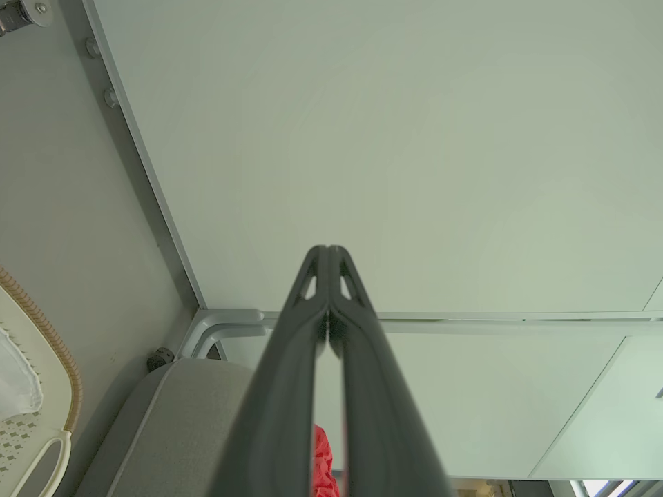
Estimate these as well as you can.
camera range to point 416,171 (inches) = 27.6
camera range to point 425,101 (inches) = 25.0
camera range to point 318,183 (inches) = 28.6
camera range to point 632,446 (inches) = 42.8
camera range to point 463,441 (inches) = 45.0
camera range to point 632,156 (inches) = 25.7
